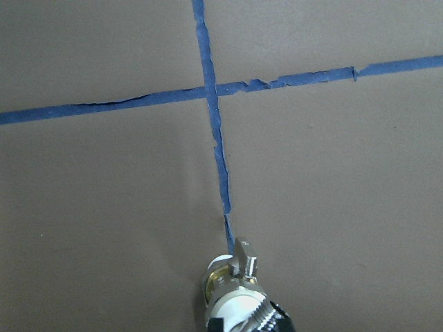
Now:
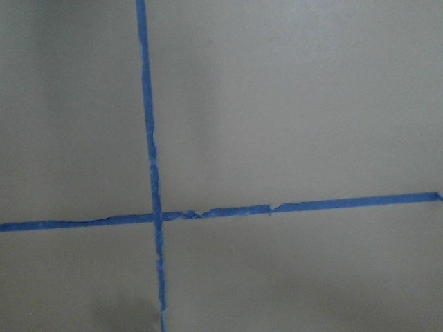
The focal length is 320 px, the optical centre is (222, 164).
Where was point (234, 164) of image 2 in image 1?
[307, 18]
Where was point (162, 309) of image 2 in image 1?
[224, 213]
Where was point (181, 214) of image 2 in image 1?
[242, 86]
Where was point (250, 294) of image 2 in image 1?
[338, 183]
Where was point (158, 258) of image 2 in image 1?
[215, 145]
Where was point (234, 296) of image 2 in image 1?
[318, 187]
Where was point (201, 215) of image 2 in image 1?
[268, 84]
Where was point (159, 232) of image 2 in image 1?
[214, 108]
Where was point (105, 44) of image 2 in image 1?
out of view
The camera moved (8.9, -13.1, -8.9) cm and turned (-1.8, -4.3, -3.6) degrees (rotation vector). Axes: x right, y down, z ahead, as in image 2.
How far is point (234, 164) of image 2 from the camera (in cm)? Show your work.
Match in image 1: (307, 18)
Lens distortion: small
Without the rotation = (307, 18) rotated by (1.8, 4.3, 3.6) degrees = (345, 9)
Disparity in y = 9 − 164 = -155 px
Pixels from centre = 9 − 164 = -155 px
Depth = (focal length × move down − pixels from centre × move ahead) ÷ disparity = (320 × (-13.1) − (-155) × (-8.9)) ÷ (-155) = (-4192 − 1379.5) ÷ (-155) = -5571.5 ÷ (-155) = 35.9 cm
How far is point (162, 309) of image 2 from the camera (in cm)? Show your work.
Match in image 1: (224, 213)
Lens distortion: small
Without the rotation = (224, 213) rotated by (1.8, 4.3, 3.6) degrees = (245, 204)
Disparity in y = 204 − 309 = -105 px
Pixels from centre = 204 − 164 = 40 px
Depth = (focal length × move down − pixels from centre × move ahead) ÷ disparity = (320 × (-13.1) − 40 × (-8.9)) ÷ (-105) = (-4192 − (-356)) ÷ (-105) = -3836 ÷ (-105) = 36.5 cm
